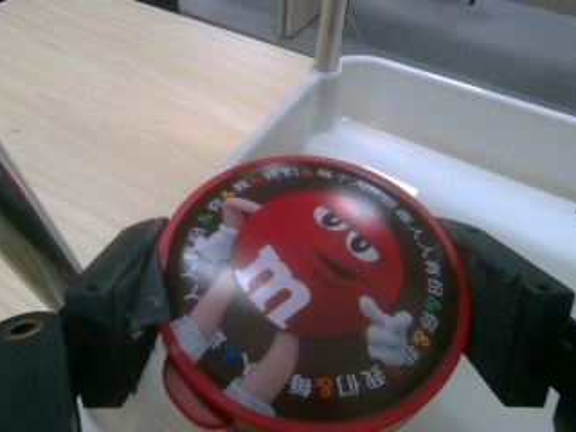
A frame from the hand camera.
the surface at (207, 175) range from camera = 25 cm
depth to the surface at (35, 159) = 25 cm
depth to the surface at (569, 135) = 20 cm
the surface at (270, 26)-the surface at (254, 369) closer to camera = the surface at (254, 369)
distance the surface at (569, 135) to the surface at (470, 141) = 4 cm
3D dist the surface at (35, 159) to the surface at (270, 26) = 144 cm
